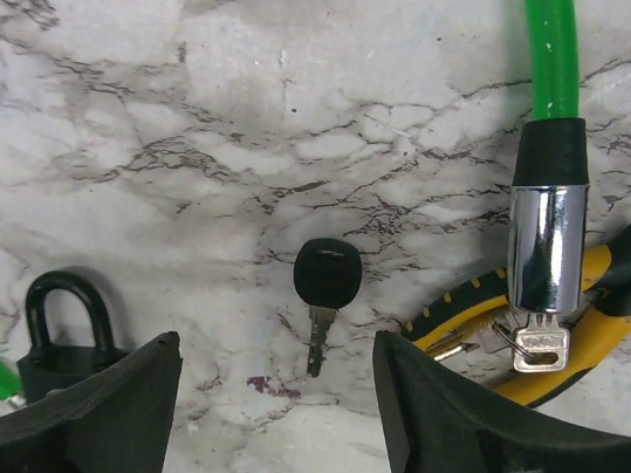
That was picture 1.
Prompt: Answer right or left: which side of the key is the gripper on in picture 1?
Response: left

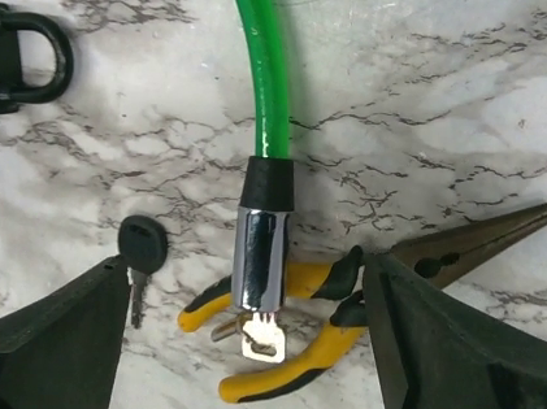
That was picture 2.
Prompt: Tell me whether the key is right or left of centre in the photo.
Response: left

